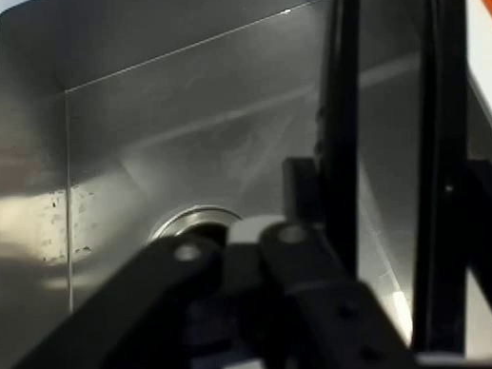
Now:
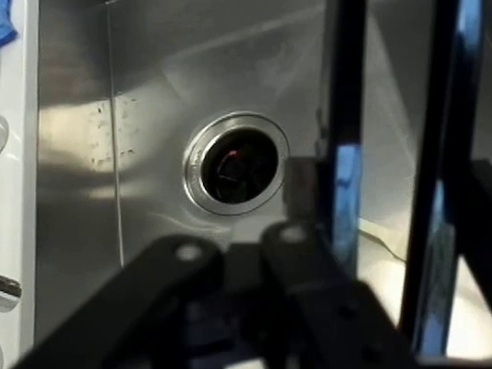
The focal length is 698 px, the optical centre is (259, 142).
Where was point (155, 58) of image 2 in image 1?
[115, 148]
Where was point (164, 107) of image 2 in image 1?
[123, 200]
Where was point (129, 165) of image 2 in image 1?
[85, 259]
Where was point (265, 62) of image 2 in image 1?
[230, 152]
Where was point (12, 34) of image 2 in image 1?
out of view
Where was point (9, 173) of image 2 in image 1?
out of view
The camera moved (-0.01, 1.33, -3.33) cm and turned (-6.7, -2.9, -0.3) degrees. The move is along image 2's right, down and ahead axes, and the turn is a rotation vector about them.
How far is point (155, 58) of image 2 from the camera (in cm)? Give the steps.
Match in image 1: (115, 148)
Lens distortion: small
Corrected for the turn = (115, 148) rotated by (6.7, 2.9, 0.3) degrees = (151, 66)
Shift in y = 66 - 58 = 8 px, too small to triangulate
Depth by eye ≈ 85.1 cm
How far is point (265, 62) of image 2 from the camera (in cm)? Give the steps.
Match in image 1: (230, 152)
Lens distortion: small
Corrected for the turn = (230, 152) rotated by (6.7, 2.9, 0.3) degrees = (265, 70)
Shift in y = 70 - 62 = 8 px, too small to triangulate
Depth by eye ≈ 79.5 cm
